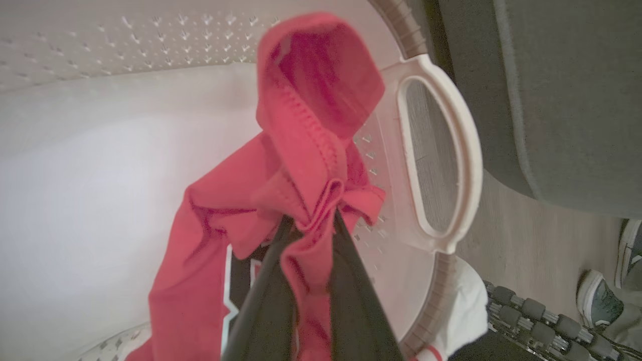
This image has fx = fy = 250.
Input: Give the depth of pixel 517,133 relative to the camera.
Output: 237 mm
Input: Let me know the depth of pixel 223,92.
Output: 180 mm
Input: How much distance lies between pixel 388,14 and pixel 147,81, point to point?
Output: 148 mm
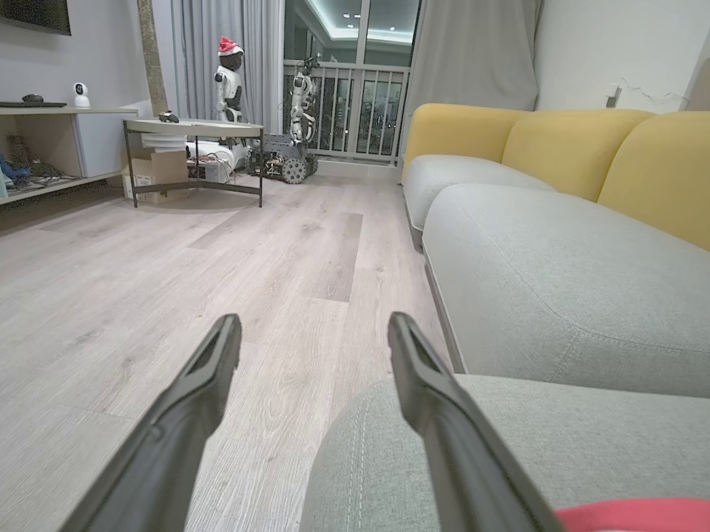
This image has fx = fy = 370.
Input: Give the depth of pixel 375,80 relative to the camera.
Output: 3502 mm
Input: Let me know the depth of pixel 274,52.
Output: 3208 mm
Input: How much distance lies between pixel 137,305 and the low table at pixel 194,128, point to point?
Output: 1163 mm
